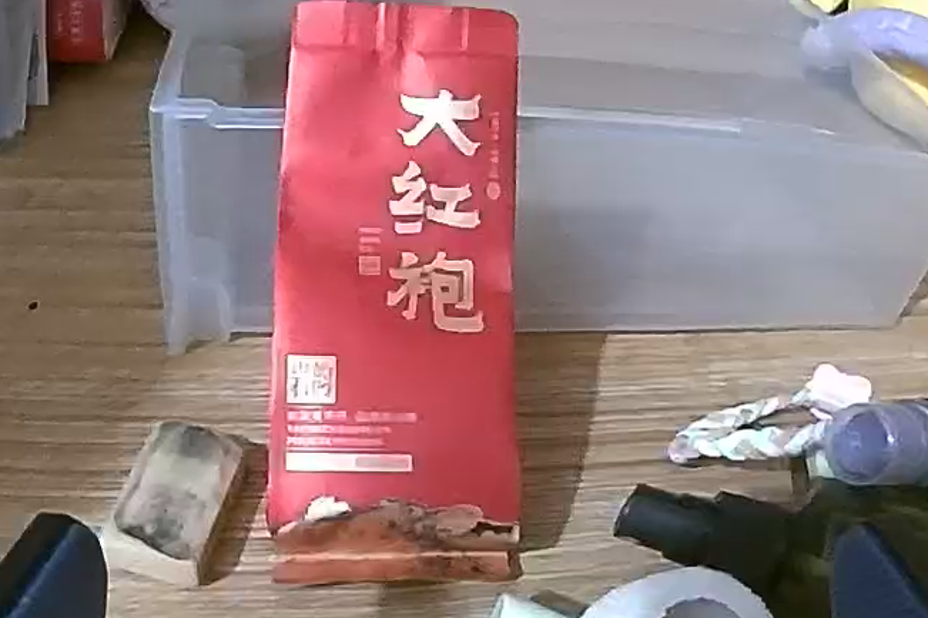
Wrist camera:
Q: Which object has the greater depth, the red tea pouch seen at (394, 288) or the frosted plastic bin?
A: Looks like the frosted plastic bin.
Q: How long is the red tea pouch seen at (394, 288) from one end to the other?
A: 134 millimetres or so.
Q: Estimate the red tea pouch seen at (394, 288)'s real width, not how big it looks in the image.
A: Probably around 53 millimetres.
